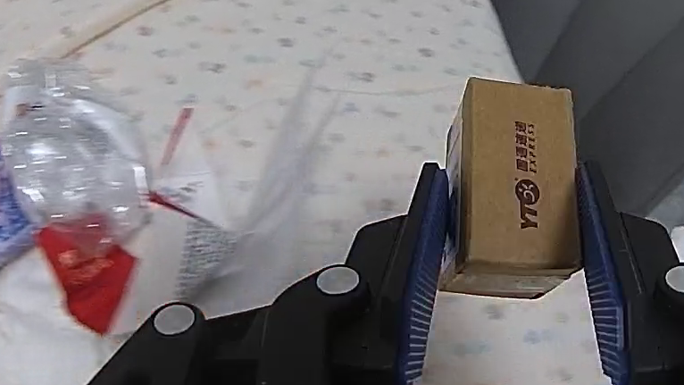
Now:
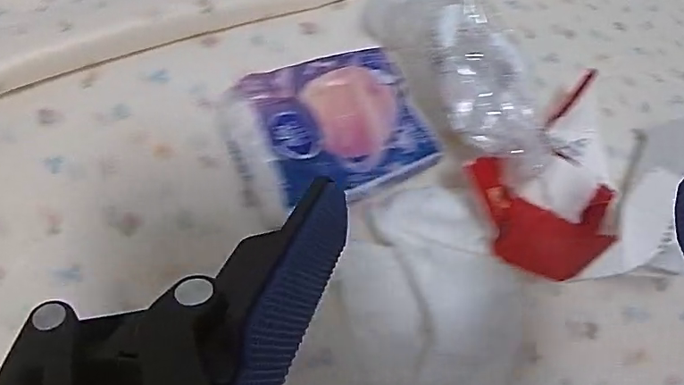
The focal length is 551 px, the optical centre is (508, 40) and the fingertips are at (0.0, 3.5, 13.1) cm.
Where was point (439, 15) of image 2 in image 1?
[11, 100]
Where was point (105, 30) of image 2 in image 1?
out of view
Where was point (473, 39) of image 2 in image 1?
[50, 113]
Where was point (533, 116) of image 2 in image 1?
[142, 171]
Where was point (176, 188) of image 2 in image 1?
out of view
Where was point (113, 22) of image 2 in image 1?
out of view
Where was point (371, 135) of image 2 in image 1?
out of view
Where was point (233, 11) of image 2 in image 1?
out of view
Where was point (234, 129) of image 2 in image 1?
out of view
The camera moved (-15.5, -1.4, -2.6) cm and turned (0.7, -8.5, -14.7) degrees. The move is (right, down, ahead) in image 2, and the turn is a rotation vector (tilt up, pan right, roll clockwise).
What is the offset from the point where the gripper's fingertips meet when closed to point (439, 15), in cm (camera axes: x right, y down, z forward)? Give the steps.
Same point in image 1: (11, 100)
Lens distortion: too large to triangulate
Depth by eye ≈ 20.6 cm
Right of the camera = (x - centre x) × depth / focal length = (439 - 508) × 20.6 / 551 = -2.6 cm
Down from the camera = (y - centre y) × depth / focal length = (15 - 40) × 20.6 / 551 = -0.9 cm
From the fingertips = (right, down, depth) - fingertips = (-2.6, -0.9, 20.6) - (0.0, 3.5, 13.1) = (-2.6, -4.4, 7.5) cm
Would the fingertips close on that exact spot? no
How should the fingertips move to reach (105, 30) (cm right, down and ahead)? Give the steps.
Same point in image 1: out of view, so can't triangulate
Depth by eye ≈ 17.5 cm
Right of the camera ≈ -15.9 cm
Down from the camera ≈ -0.4 cm
From the fingertips = (right, down, depth) - fingertips = (-15.9, -0.4, 17.5) - (0.0, 3.5, 13.1) = (-15.9, -3.9, 4.4) cm
Would the fingertips close on that exact spot? no
